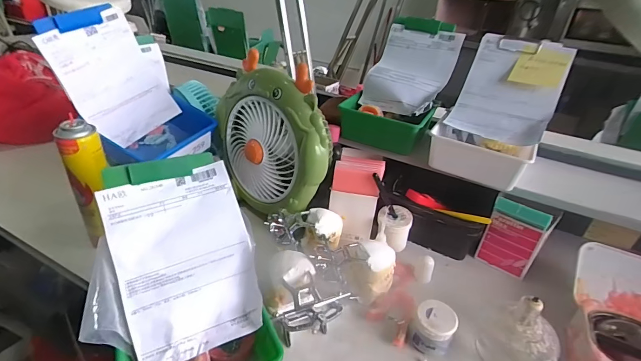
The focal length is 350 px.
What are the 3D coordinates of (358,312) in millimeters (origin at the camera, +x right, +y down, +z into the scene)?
(53, 183, 490)

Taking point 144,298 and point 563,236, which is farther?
point 563,236

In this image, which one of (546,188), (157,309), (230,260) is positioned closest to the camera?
(157,309)

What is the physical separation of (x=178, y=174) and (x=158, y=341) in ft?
0.617

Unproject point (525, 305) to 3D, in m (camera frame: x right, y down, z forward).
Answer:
(0.237, 0.144, 0.408)

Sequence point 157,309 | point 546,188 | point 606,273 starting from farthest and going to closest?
point 546,188 > point 606,273 > point 157,309

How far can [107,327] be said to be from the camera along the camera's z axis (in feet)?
1.152

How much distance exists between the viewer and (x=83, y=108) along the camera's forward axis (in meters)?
0.585

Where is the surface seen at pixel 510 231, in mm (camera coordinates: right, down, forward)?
(297, 81, 552)

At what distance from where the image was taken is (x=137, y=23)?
4.389 ft

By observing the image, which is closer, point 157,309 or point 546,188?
point 157,309

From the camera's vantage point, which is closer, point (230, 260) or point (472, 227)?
point (230, 260)

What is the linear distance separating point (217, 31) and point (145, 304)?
3.805 feet

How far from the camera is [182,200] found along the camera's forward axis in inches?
16.92

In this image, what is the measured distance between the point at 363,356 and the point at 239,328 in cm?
16.0

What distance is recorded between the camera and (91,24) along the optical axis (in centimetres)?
55.4

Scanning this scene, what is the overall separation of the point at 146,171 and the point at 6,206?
2.364ft

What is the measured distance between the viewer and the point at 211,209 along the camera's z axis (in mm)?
434

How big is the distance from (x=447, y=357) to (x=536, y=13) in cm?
201.2

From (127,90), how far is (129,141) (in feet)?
0.300

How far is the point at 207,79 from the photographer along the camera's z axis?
116.9cm

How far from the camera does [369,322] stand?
1.582 ft

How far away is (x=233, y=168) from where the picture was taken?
2.152 ft
